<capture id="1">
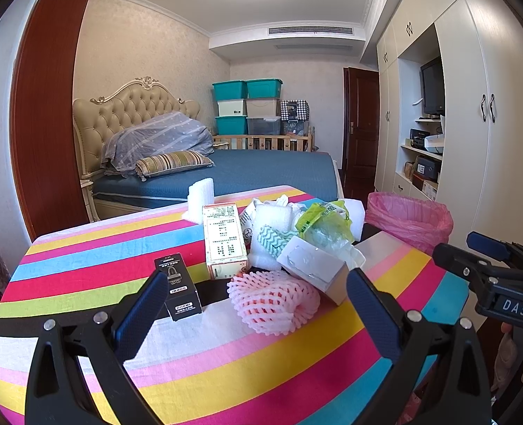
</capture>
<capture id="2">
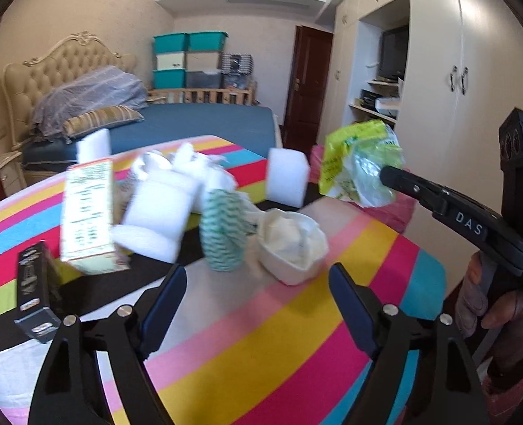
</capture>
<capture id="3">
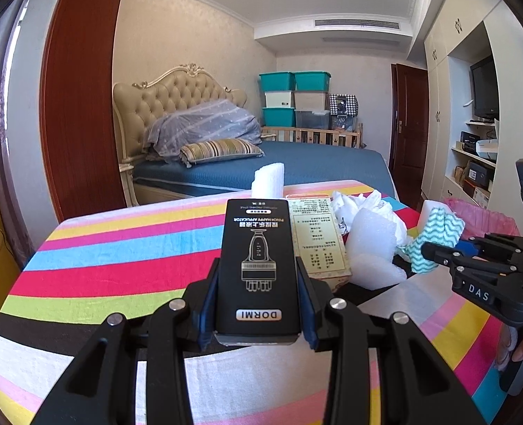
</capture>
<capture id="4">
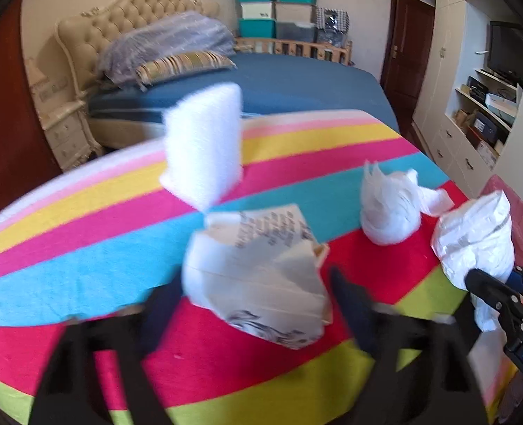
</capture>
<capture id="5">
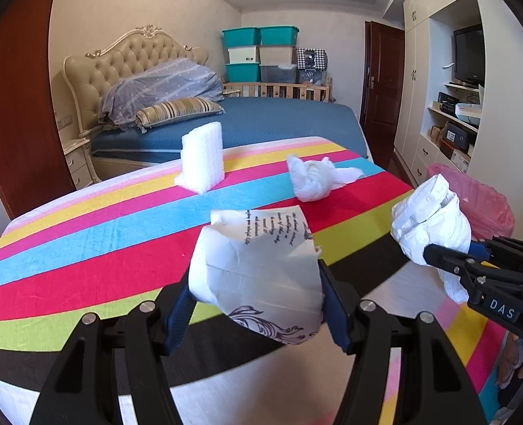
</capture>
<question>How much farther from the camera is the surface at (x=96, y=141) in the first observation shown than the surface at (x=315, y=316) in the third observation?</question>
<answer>137cm</answer>
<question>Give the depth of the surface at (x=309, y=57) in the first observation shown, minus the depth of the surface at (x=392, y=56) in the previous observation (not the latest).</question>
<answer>111cm</answer>
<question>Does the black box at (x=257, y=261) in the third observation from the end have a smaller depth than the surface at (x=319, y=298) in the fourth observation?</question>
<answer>no</answer>
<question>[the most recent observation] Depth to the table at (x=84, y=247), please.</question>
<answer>roughly 20cm</answer>
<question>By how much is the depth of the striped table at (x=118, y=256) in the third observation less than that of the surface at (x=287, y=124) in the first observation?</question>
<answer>299cm</answer>
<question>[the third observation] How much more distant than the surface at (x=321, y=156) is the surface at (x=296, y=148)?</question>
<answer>roughly 33cm</answer>
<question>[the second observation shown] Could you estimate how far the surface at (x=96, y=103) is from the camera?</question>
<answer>roughly 119cm</answer>
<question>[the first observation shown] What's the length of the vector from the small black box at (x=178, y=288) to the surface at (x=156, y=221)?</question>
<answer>roughly 28cm</answer>
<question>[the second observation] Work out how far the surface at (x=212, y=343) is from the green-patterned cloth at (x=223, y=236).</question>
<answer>roughly 8cm</answer>
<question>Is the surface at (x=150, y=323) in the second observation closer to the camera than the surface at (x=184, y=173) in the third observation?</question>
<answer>yes</answer>
